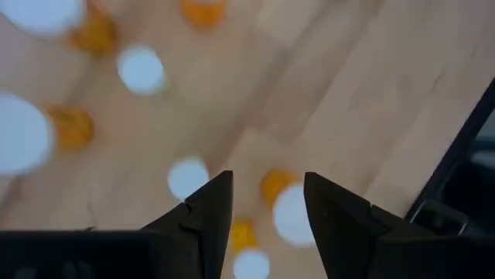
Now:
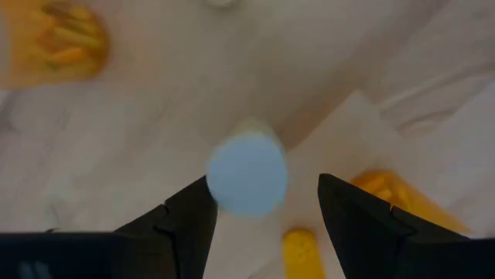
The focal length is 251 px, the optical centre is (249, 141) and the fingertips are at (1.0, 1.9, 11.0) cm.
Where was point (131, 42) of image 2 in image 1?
[109, 126]
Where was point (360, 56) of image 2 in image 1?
[248, 104]
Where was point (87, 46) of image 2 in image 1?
[82, 132]
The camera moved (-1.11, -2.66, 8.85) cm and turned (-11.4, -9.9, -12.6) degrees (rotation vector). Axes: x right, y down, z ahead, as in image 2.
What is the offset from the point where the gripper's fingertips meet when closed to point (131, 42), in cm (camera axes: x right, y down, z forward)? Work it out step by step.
Same point in image 1: (109, 126)
Lens distortion: small
Corrected for the turn = (109, 126) rotated by (11.4, 9.9, 12.6) degrees = (168, 53)
Parallax in x = 168 - 131 = 37 px
Pixels from centre = 168 - 249 = -81 px
Depth = (focal length * move right - pixels from centre * move ahead) / parallax = (251 * (-1.11) - (-81) * 8.85) / 37 = (-278.61 - (-716.85)) / 37 = 438.24 / 37 = 11.8 cm
Right of the camera = (x - centre x) * depth / focal length = (131 - 249) * 11.8 / 251 = -5.5 cm
Down from the camera = (y - centre y) * depth / focal length = (42 - 141) * 11.8 / 251 = -4.7 cm
Offset = (right, down, depth) - fingertips = (-5.5, -4.7, 11.8) - (1.0, 1.9, 11.0) = (-6.5, -6.6, 0.8) cm
Would closing now pinch that exact spot? no
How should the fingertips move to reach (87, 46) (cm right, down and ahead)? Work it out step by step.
Same point in image 1: (82, 132)
Lens distortion: small
Corrected for the turn = (82, 132) rotated by (11.4, 9.9, 12.6) degrees = (144, 54)
Parallax in x = 144 - 87 = 57 px
Pixels from centre = 144 - 249 = -105 px
Depth = (focal length * move right - pixels from centre * move ahead) / parallax = (251 * (-1.11) - (-105) * 8.85) / 57 = (-278.61 - (-929.25)) / 57 = 650.64 / 57 = 11.4 cm
Right of the camera = (x - centre x) * depth / focal length = (87 - 249) * 11.4 / 251 = -7.4 cm
Down from the camera = (y - centre y) * depth / focal length = (46 - 141) * 11.4 / 251 = -4.3 cm
Offset = (right, down, depth) - fingertips = (-7.4, -4.3, 11.4) - (1.0, 1.9, 11.0) = (-8.4, -6.2, 0.4) cm
Would closing now pinch that exact spot? no
